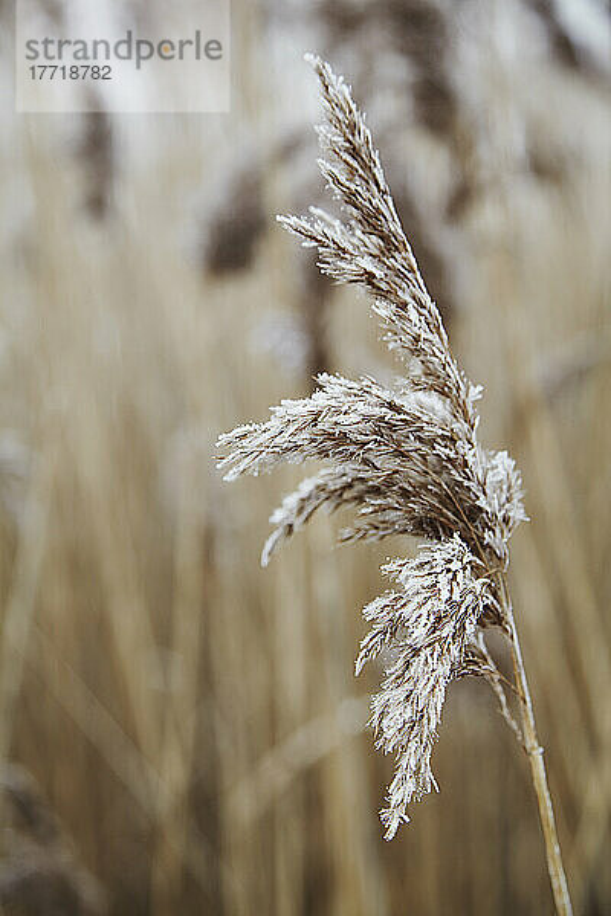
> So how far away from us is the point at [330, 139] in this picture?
about 16.8 inches
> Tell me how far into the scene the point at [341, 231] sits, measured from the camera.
about 17.3 inches
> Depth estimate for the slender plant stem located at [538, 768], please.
about 17.1 inches
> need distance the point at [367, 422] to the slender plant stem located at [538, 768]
about 5.1 inches
